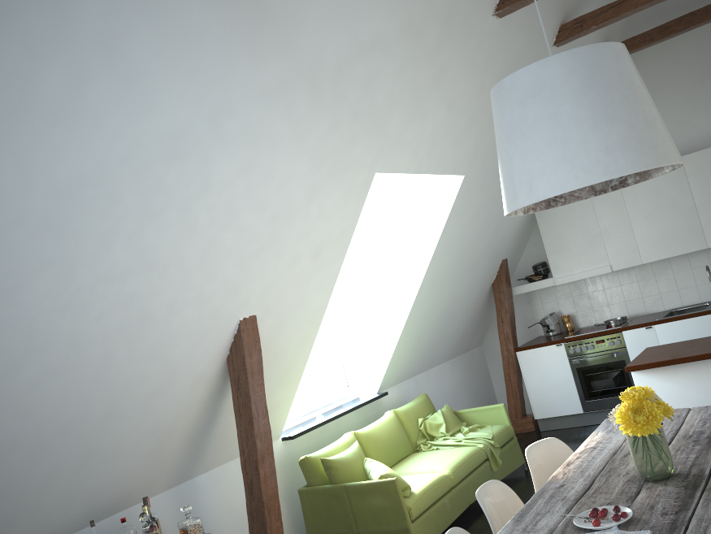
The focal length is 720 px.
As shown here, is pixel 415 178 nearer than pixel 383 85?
No

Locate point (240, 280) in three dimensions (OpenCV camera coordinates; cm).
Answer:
(-66, 8, 411)

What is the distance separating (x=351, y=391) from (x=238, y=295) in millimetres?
2768

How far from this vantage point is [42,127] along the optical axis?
2645 mm

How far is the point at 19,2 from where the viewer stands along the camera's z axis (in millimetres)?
2368

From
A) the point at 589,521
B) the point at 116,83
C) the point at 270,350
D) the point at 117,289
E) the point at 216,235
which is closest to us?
the point at 589,521

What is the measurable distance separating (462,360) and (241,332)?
442cm

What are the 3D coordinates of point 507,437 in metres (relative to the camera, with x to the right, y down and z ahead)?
(1.31, 1.47, 6.27)

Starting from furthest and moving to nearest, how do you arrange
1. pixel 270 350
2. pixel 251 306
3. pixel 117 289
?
pixel 270 350 > pixel 251 306 > pixel 117 289

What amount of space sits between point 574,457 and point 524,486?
2.60 m

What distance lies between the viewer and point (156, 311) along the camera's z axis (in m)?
3.64

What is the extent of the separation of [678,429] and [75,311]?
2.91 metres

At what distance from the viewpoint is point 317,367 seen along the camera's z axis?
2786 centimetres

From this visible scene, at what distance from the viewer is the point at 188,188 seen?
342cm

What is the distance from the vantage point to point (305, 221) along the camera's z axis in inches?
172

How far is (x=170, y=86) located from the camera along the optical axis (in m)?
3.05

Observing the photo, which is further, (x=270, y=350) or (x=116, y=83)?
(x=270, y=350)

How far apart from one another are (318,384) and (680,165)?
2545 cm

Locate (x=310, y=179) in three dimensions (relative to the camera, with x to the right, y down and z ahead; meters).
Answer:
(-0.26, -0.51, 4.21)

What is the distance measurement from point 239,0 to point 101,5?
705mm

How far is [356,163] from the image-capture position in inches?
179

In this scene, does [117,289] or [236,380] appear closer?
[117,289]

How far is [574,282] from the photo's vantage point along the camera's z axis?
26.5 ft
